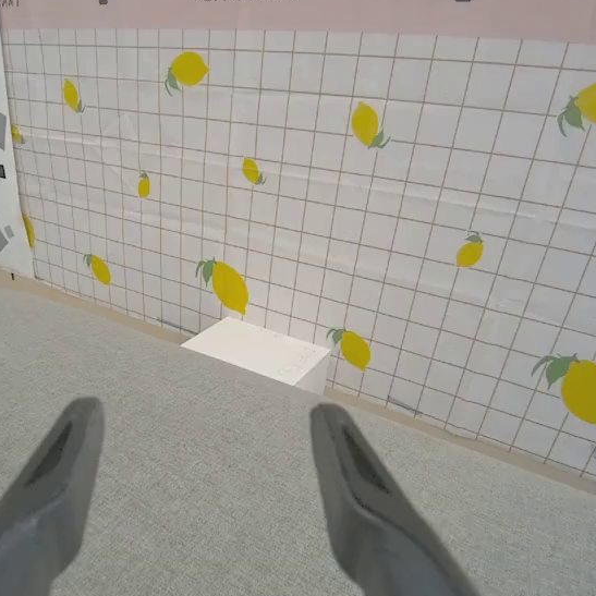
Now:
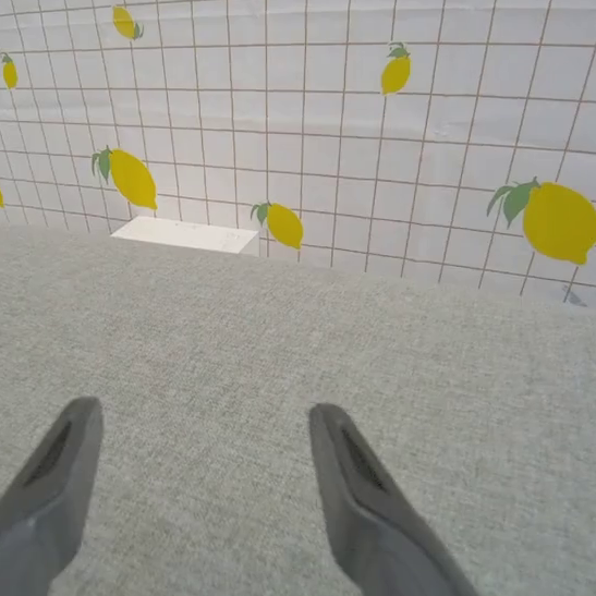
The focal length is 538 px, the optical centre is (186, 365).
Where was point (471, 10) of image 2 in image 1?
[537, 219]
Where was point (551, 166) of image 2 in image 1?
[590, 348]
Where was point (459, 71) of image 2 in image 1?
[522, 262]
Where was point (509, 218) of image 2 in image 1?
[549, 381]
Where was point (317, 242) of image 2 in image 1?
[381, 368]
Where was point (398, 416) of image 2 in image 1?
[473, 555]
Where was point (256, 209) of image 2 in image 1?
[332, 332]
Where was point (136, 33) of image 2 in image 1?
[259, 180]
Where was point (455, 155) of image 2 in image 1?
[510, 324]
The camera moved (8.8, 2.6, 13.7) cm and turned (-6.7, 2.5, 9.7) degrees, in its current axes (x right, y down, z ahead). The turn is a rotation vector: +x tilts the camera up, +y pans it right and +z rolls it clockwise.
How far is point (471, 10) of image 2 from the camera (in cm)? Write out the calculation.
Same point in image 1: (537, 219)
Lens distortion: too large to triangulate
Depth by eye ~ 54.3 cm
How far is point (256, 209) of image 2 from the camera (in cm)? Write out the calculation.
Same point in image 1: (332, 332)
Lens distortion: small
Without the rotation = (332, 332) rotated by (6.7, -2.5, -9.7) degrees = (296, 247)
Shift in x = 296 - 256 = 40 px
Pixels from centre = 296 - 186 = 110 px
Depth = (focal length * move right - pixels from centre * move ahead) / shift = (538 * 8.8 - 110 * 13.7) / 40 = (4734.4 - 1507) / 40 = 3227.4 / 40 = 80.7 cm
